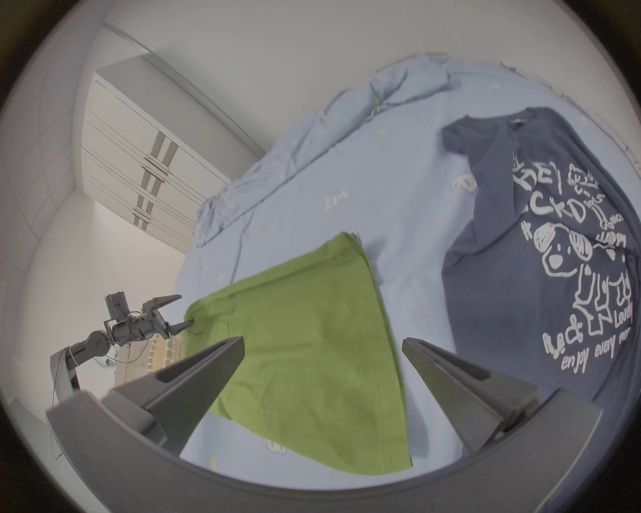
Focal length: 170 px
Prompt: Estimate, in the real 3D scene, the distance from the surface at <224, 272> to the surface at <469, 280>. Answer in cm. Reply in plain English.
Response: Just about 54.6 centimetres.

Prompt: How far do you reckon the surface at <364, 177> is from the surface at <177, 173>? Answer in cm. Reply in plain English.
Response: Roughly 145.1 centimetres in a straight line.

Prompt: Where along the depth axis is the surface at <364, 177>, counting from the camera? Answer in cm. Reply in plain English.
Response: It's 29.9 centimetres away.

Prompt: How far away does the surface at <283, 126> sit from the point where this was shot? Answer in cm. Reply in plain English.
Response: Estimated at 121.5 centimetres.

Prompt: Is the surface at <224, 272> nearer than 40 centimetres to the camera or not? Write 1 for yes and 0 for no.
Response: 0

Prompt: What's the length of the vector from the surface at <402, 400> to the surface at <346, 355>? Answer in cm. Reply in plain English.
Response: Estimated: 7.1 centimetres.

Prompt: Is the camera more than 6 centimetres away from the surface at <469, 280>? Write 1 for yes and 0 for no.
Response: 1

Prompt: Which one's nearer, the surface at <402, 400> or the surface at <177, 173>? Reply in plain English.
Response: The surface at <402, 400> is closer.

